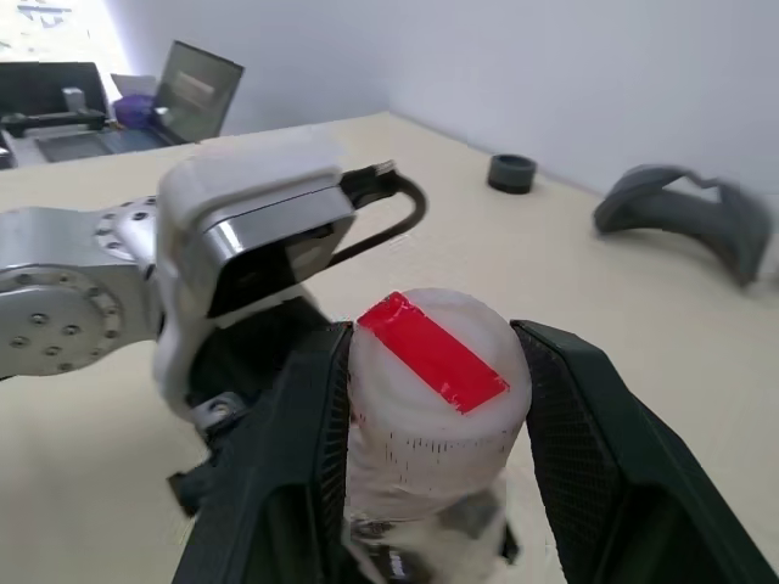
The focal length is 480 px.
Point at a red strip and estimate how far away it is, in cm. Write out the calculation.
Position in the image: (466, 382)
Opposite edges: (416, 373), (449, 334)
Size in pixels = √((449 − 416)² + (373 − 334)²) = 51 px
True size ≈ 1.0 cm
Depth = focal length × true size / size in pixels = 480 × 1.0 / 51 = 9.4 cm
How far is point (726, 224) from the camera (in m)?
0.479
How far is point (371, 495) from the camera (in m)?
0.103
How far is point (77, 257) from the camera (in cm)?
17.9
